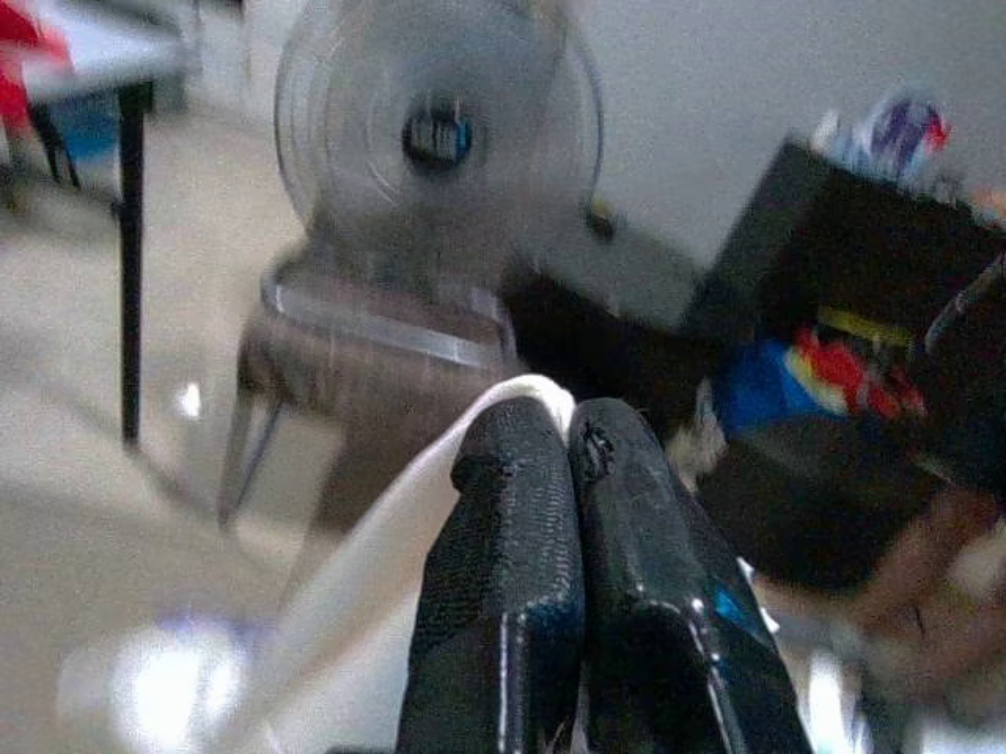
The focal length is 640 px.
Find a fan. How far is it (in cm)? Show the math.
Pixel: (437, 121)
Opposite edges: (277, 146), (601, 146)
Size in pixels = 601 - 277 = 324 px
Real size ≈ 48.3 cm
Distance from the camera = focal length × real size / size in pixels = 640 × 48.3 / 324 = 95.4 cm
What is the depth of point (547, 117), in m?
0.905
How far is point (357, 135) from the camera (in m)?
0.919
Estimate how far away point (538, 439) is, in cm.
7.9
